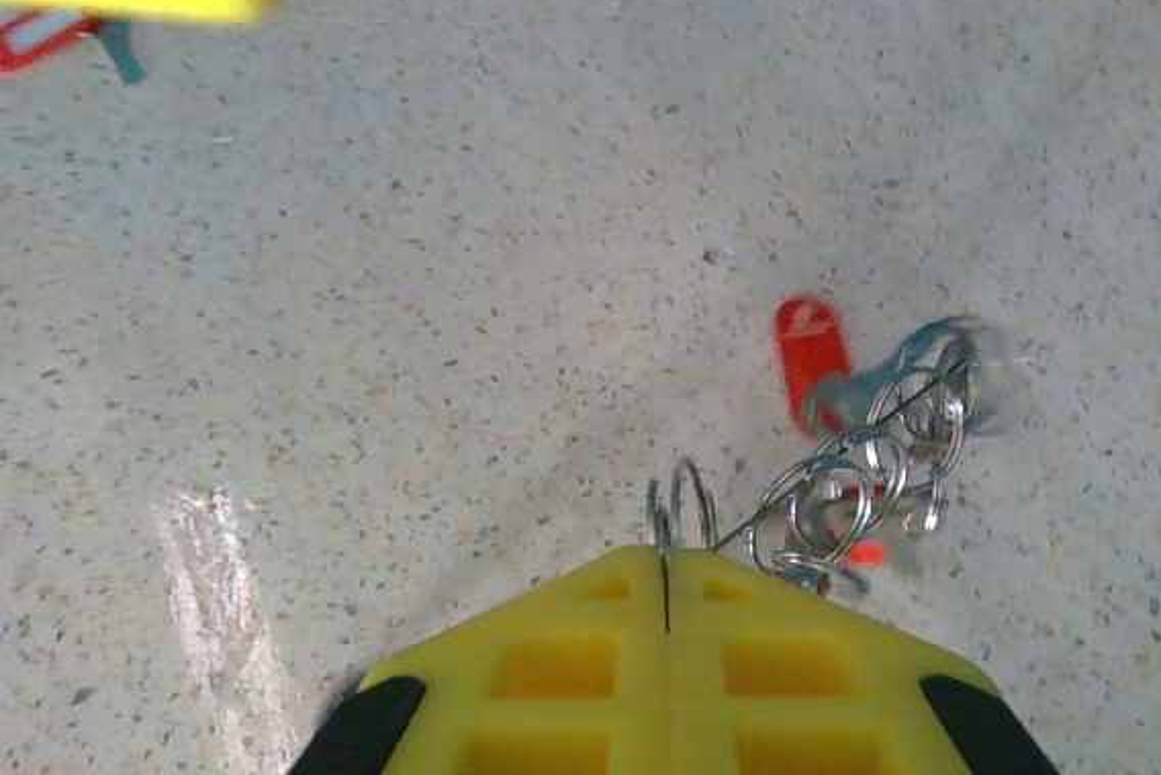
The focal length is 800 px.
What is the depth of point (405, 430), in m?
0.248
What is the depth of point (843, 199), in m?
0.285
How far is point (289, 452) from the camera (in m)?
0.245
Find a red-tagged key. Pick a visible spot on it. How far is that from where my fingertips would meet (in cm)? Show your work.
Where the fingertips would meet: pixel (669, 589), depth ~ 9.3 cm
Red-tagged key: pixel (810, 344), depth ~ 26.1 cm
Forward = object depth - fingertip depth = 26.1 - 9.3 = 16.8 cm
Right of the fingertips ~ 4.8 cm
Down from the fingertips ~ -1.8 cm
Distance = sqrt(forward**2 + right**2 + down**2) = sqrt(16.8**2 + 4.8**2 + (-1.8)**2) = 17.6 cm
